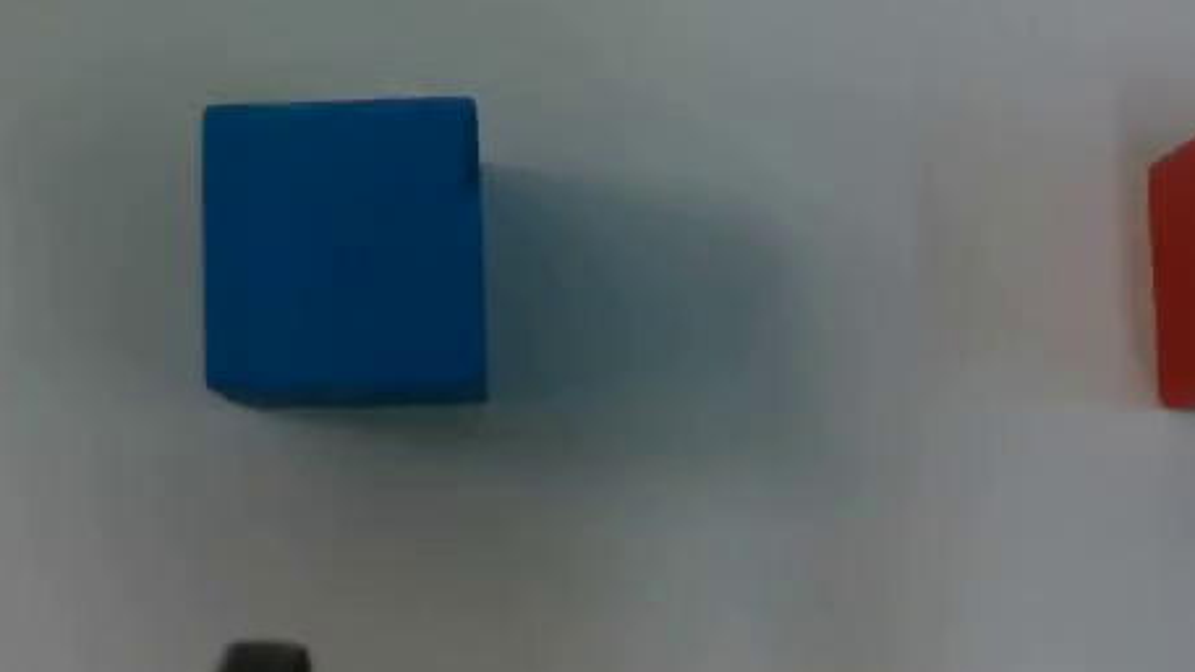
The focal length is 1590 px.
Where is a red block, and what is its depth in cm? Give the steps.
Pixel: (1185, 270)
Edges: (1179, 147), (1179, 409)
Apparent size = 409 - 147 = 262 px
Physical size ≈ 4.9 cm
Depth = focal length × physical size / apparent size = 1590 × 4.9 / 262 = 29.7 cm
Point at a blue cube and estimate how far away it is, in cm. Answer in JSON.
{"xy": [343, 252], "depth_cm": 27.2}
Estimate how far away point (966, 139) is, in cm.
31.7
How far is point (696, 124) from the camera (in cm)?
32.3
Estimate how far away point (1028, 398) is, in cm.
30.9
